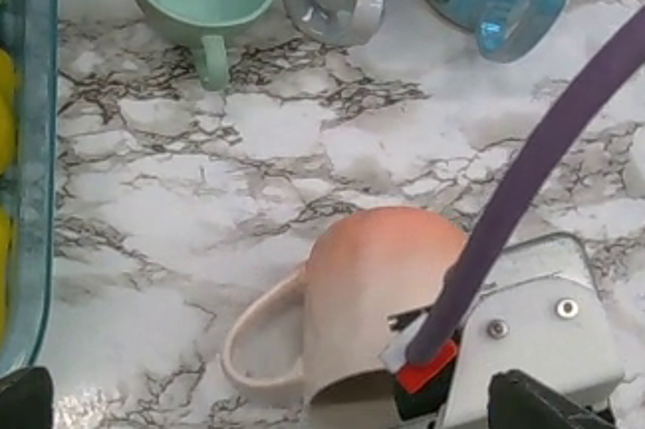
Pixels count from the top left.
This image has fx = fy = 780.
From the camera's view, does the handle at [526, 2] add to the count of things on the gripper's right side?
yes
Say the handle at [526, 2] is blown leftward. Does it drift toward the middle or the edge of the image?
the middle
